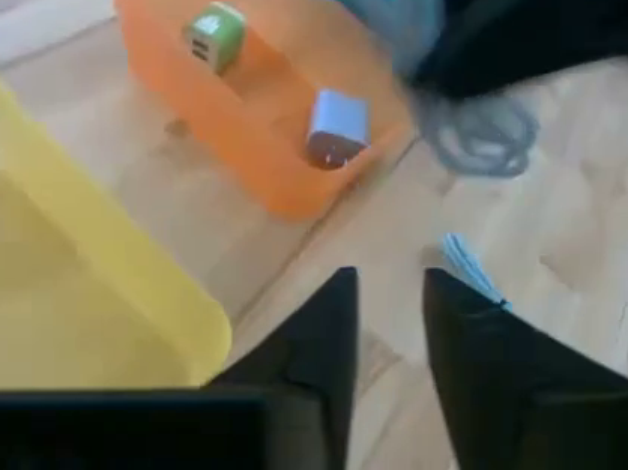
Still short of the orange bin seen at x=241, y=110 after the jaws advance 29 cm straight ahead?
no
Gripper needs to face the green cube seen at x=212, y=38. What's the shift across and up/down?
left: 10.6 cm, then up: 4.9 cm
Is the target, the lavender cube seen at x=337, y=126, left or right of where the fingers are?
left
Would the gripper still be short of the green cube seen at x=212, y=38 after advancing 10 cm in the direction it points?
yes
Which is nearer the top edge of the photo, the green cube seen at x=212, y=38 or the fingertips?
the green cube seen at x=212, y=38
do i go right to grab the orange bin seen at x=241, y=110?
no
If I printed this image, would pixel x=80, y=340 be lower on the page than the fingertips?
yes
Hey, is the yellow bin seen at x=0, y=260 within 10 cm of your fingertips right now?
no
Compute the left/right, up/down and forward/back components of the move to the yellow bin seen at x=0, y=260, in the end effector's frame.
left: 18.6 cm, then down: 5.4 cm, then forward: 12.2 cm
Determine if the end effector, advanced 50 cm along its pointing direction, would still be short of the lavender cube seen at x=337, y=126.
no
